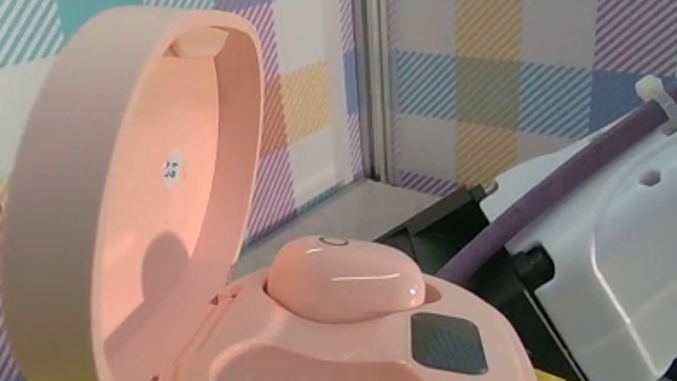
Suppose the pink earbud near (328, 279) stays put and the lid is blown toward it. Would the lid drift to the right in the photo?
yes
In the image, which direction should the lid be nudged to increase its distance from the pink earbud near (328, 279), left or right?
left
